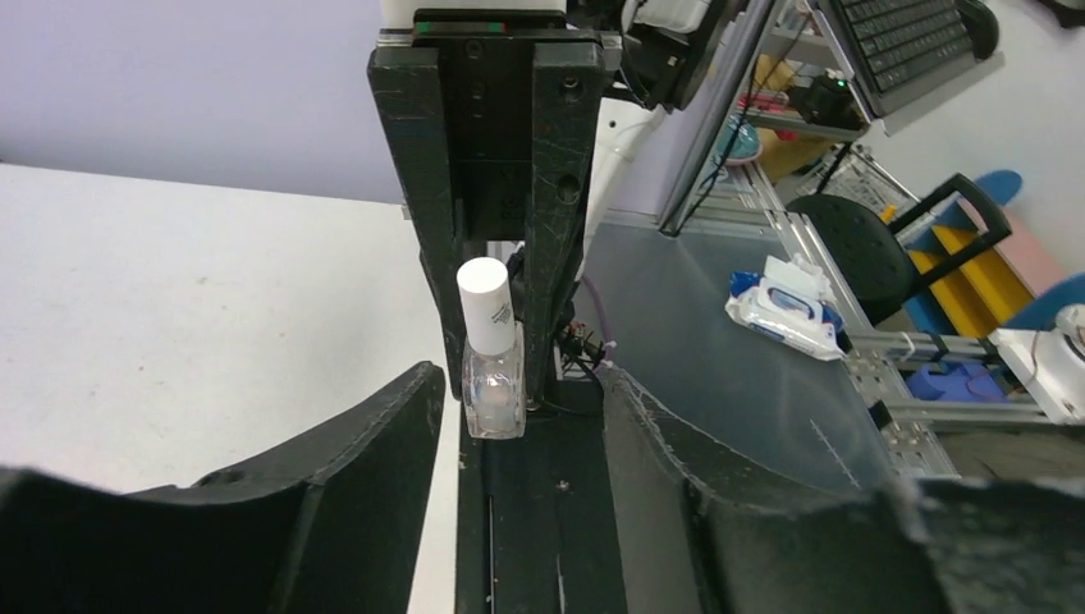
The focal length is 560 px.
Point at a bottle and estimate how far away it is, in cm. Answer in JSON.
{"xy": [495, 402], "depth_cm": 19.0}
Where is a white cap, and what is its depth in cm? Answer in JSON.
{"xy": [484, 274], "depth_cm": 16.7}
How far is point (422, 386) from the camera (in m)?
0.122
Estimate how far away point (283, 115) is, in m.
0.760
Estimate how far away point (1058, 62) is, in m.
1.871
